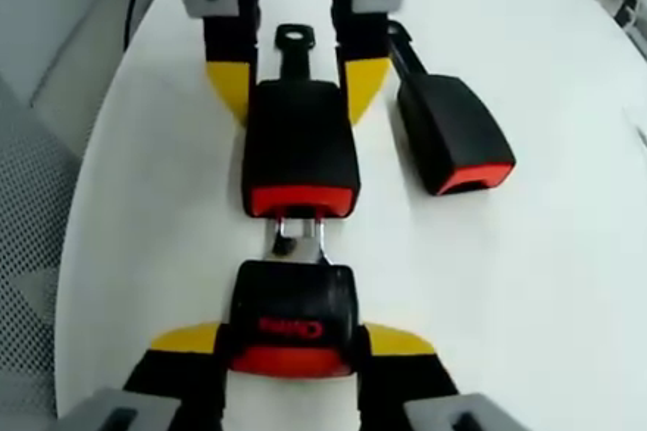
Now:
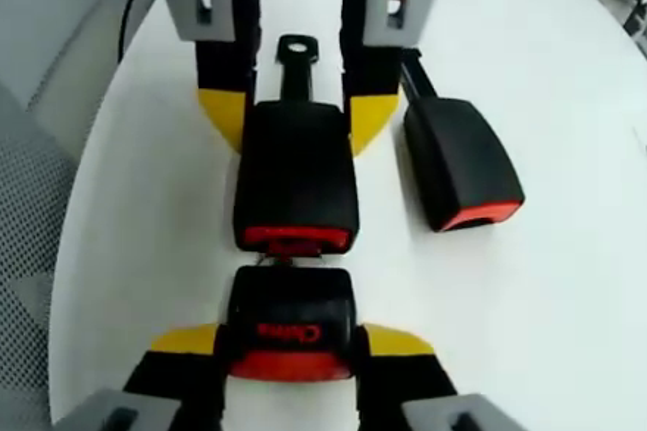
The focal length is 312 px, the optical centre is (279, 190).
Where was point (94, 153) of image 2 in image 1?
[102, 134]
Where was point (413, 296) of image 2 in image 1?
[416, 256]
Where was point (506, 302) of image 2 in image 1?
[506, 263]
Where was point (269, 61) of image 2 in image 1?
[269, 46]
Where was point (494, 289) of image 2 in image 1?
[494, 250]
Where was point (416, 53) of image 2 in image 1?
[406, 36]
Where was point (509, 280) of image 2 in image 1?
[507, 242]
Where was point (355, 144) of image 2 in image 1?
[352, 113]
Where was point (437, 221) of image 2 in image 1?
[433, 184]
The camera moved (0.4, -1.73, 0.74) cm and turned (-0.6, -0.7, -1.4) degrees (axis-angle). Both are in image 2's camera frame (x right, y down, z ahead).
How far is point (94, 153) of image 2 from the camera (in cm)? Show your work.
In image 1: (102, 134)
Lens distortion: too large to triangulate
Depth by eye ≈ 16.4 cm
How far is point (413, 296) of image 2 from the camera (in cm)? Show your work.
In image 1: (416, 256)
Lens distortion: too large to triangulate
Depth by eye ≈ 12.8 cm
